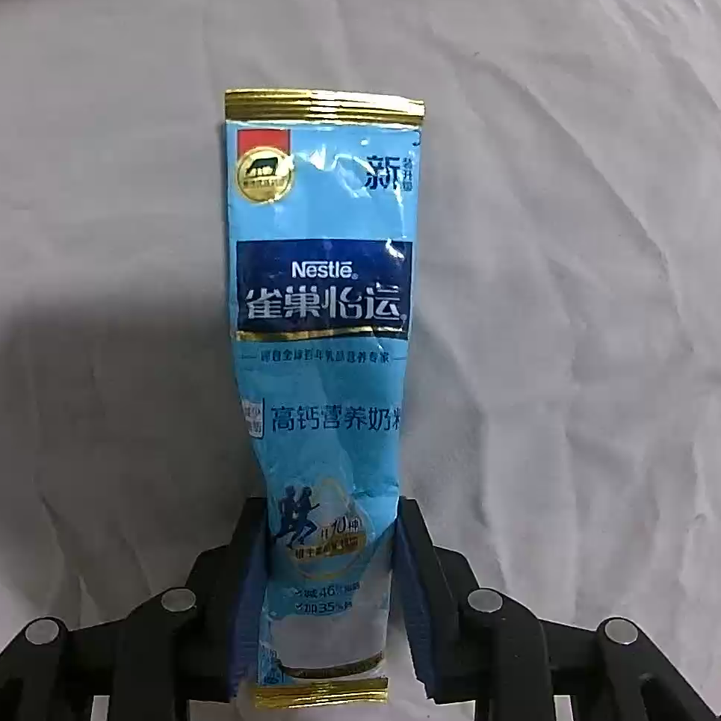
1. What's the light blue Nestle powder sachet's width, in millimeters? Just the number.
32
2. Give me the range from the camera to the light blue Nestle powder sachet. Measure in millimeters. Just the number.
85
